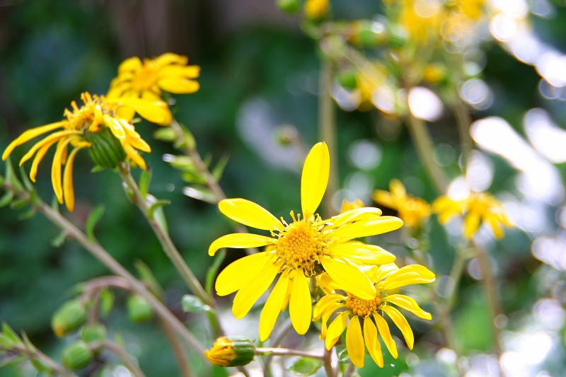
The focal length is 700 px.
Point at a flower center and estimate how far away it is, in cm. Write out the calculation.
Pixel: (302, 247)
Edges: (291, 212), (305, 276)
Span in pixels = sqrt((305 - 291)^2 + (276 - 212)^2) = 66 px
True span: about 1.7 cm
Distance = focal length * true span / span in pixels = 700 * 1.7 / 66 = 18.0 cm
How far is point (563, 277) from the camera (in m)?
0.37
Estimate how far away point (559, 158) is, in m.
0.41
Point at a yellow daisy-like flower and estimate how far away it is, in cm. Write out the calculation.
Pixel: (299, 250)
Edges: (218, 294), (376, 208)
Span in pixels = sqrt((376 - 218)^2 + (294 - 208)^2) = 180 px
True span: about 4.7 cm
Distance = focal length * true span / span in pixels = 700 * 4.7 / 180 = 18.3 cm
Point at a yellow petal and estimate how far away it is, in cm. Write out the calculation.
Pixel: (315, 178)
Edges: (305, 218), (322, 141)
Span in pixels = sqrt((322 - 305)^2 + (218 - 141)^2) = 79 px
True span: about 2.1 cm
Distance = focal length * true span / span in pixels = 700 * 2.1 / 79 = 18.6 cm
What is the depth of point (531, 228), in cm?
39.9
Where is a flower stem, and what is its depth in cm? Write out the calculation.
Pixel: (165, 237)
Edges: (118, 165), (213, 306)
Span in pixels = sqrt((213 - 118)^2 + (306 - 165)^2) = 170 px
True span: about 4.8 cm
Distance = focal length * true span / span in pixels = 700 * 4.8 / 170 = 19.8 cm
